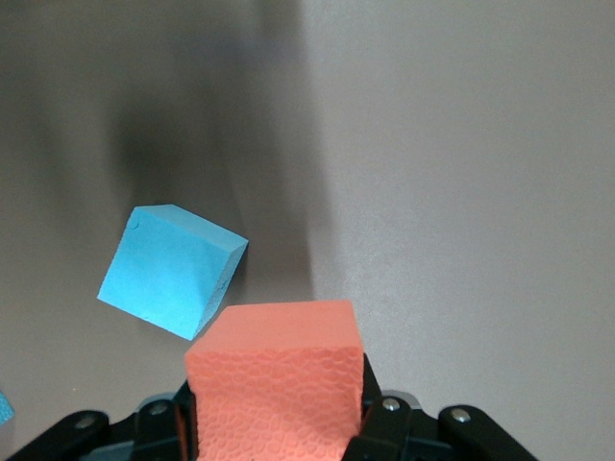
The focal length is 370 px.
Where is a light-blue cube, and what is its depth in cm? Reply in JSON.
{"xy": [176, 259], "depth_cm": 20.8}
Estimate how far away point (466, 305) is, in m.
0.27
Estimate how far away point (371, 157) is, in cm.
26.1
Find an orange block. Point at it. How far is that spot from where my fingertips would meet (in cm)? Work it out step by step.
Where the fingertips would meet: at (285, 367), depth ≈ 16.4 cm
Orange block: at (274, 369), depth ≈ 11.7 cm
Forward = object depth - fingertip depth = 11.7 - 16.4 = -4.7 cm
Right of the fingertips ≈ 0.0 cm
Down from the fingertips ≈ -1.6 cm
Straight-line distance = √(forward² + right² + down²) = √((-4.7)² + 0.0² + (-1.6)²) = 5.0 cm
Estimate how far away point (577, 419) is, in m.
0.28
